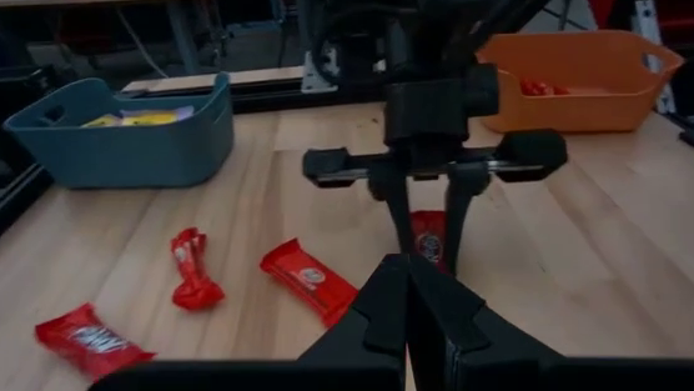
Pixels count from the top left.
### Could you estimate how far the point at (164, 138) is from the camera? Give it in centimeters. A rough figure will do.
~39 cm

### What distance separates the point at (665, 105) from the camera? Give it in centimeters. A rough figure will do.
~48 cm

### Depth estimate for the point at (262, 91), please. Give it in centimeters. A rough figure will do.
~60 cm

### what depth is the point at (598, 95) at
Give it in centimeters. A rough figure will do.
~42 cm

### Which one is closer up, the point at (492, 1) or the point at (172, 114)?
The point at (492, 1)

